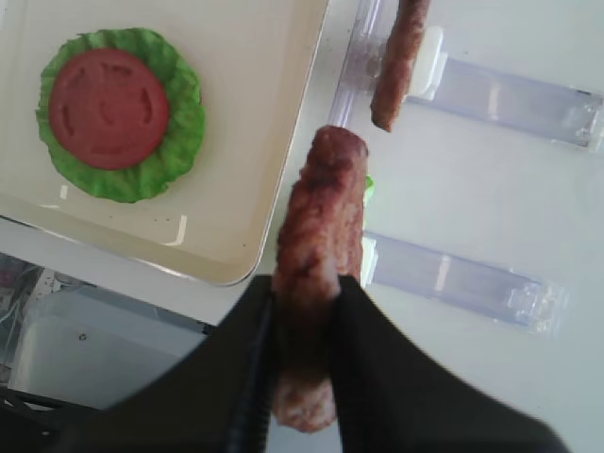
What distance is the green ruffled lettuce leaf at <147, 179> from the camera at in centimeters? Tell me briefly.
Answer:
It's about 31.4 centimetres away.
Give your best guess for how wide the green ruffled lettuce leaf at <147, 179> is. (Unit: centimeters) Tell me briefly.
Answer:
Around 11.8 centimetres across.
